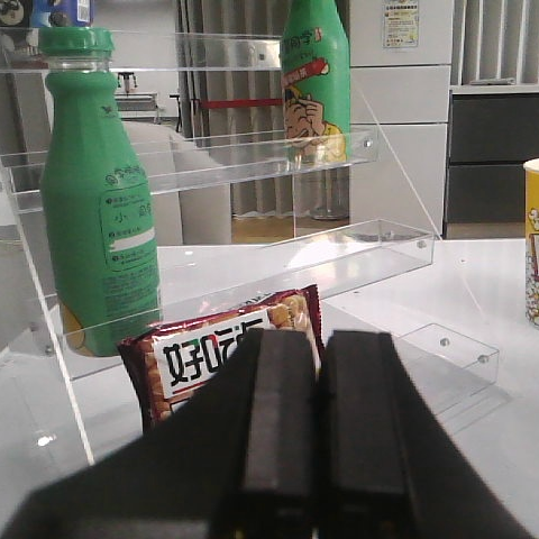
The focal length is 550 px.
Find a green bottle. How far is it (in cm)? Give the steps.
Pixel: (96, 201)
Endpoints: (75, 25), (115, 350)
Size in pixels = √((115 − 75)² + (350 − 25)²) = 327 px
Physical size ≈ 19.7 cm
Depth = focal length × physical size / size in pixels = 550 × 19.7 / 327 = 33.1 cm
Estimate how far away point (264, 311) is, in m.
0.375
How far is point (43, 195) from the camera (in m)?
0.345
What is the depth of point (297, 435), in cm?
8.1
